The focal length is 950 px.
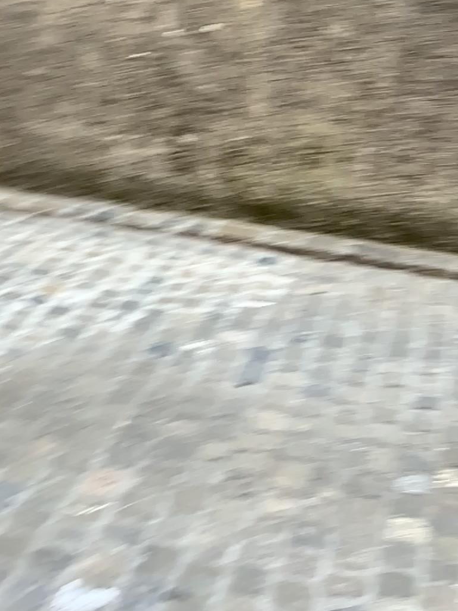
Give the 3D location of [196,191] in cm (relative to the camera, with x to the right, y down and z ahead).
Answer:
(-13, -46, 385)

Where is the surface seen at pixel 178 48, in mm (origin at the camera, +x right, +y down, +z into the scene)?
(-199, -1004, 3685)

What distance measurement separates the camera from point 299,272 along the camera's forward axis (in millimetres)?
3395

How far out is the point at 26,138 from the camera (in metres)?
4.11

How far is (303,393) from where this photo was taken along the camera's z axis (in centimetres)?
264

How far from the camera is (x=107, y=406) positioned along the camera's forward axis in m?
2.60

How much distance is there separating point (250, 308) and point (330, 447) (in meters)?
0.83

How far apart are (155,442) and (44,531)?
0.40m

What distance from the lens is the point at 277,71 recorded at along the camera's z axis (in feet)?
11.6

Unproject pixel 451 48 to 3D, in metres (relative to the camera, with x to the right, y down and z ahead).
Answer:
(0.78, -0.90, 3.26)

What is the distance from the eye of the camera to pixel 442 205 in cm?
344

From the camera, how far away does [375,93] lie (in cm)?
342

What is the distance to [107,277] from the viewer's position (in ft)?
11.1

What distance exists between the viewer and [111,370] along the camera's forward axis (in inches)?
109
